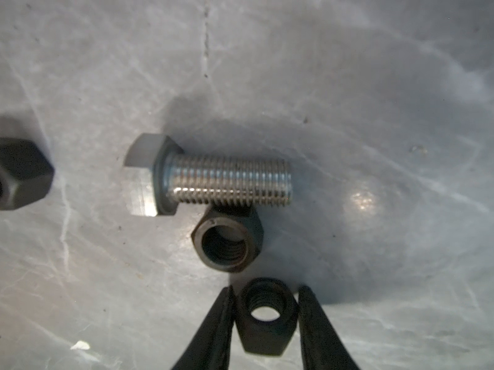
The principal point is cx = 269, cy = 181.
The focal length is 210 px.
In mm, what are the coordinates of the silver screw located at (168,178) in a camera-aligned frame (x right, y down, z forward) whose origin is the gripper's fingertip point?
-28, -51, -32
